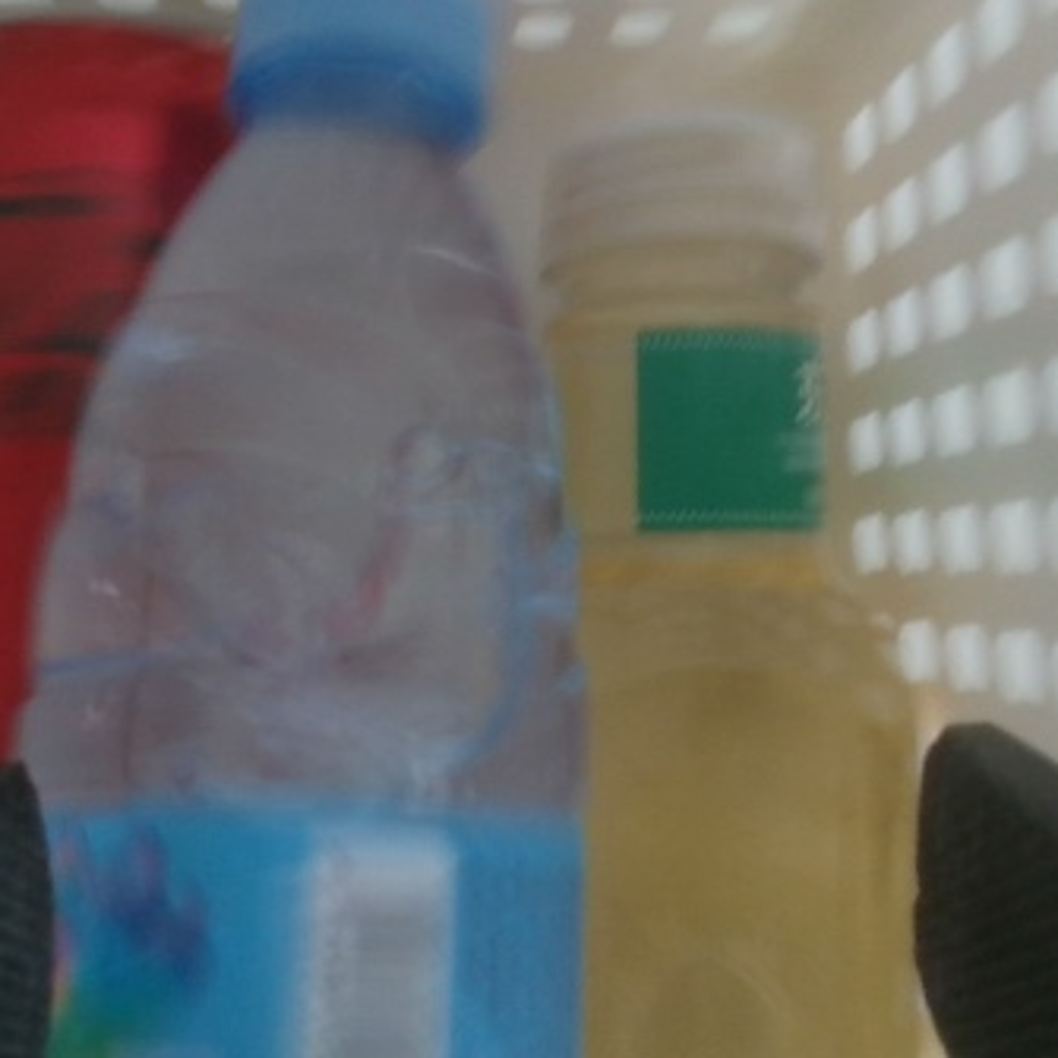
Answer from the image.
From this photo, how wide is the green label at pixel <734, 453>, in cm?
That'd be about 2.6 cm.
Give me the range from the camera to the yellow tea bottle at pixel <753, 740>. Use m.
About 0.185 m from the camera.
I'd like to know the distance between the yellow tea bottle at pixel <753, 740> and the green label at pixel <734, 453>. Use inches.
roughly 1.5 in
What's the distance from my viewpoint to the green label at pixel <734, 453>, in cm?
Maybe 19.3 cm.
